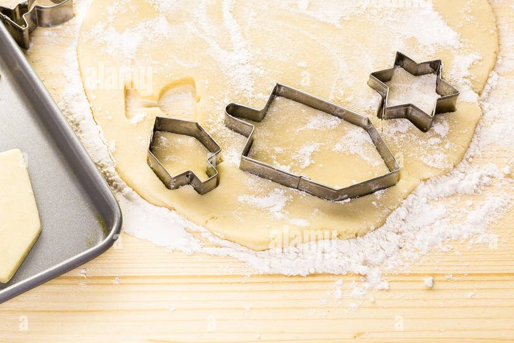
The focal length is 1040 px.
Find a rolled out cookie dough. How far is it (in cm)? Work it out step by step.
Position in the image: (286, 36)
Edges: (77, 49), (488, 72)
Span in the image = sqrt((488 - 77)^2 + (72 - 49)^2) = 412 px
Physical span ≈ 25.6 cm
Depth = focal length * physical span / span in the image = 1040 * 25.6 / 412 = 64.6 cm
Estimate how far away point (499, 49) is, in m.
0.64
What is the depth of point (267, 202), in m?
0.58
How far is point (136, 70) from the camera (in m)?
0.64
